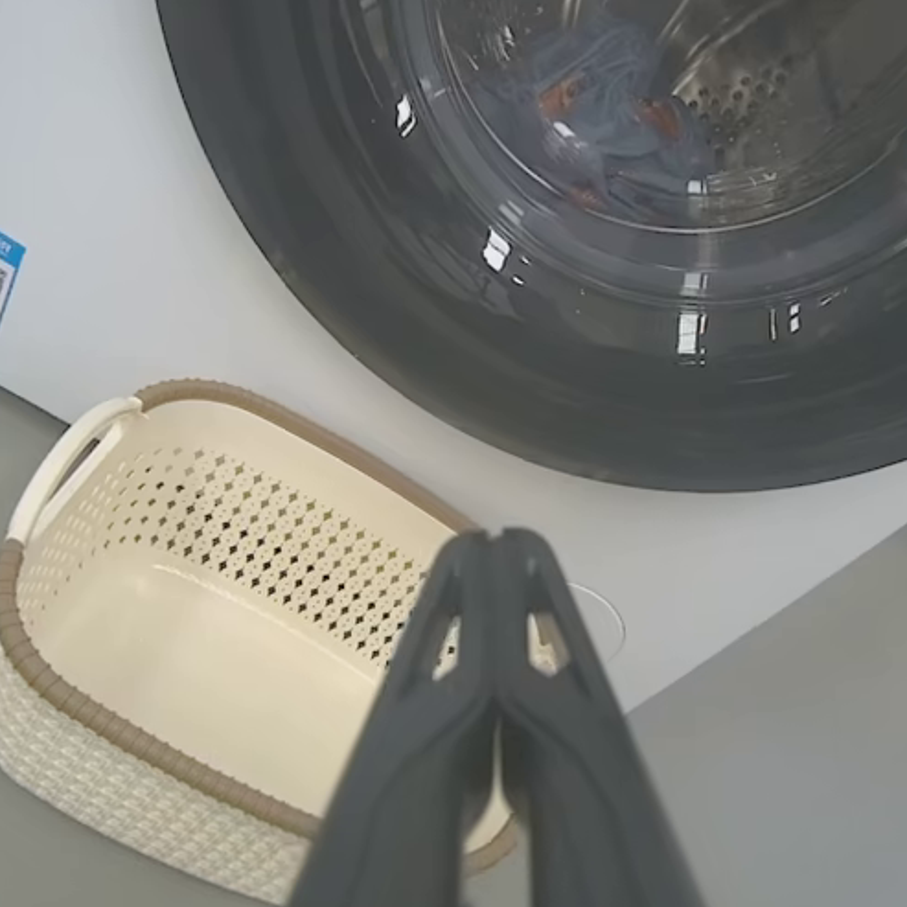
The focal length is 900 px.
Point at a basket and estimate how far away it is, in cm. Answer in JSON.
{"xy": [221, 547], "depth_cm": 57.9}
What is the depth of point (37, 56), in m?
0.44
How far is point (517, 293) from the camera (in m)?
0.46
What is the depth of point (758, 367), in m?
0.45
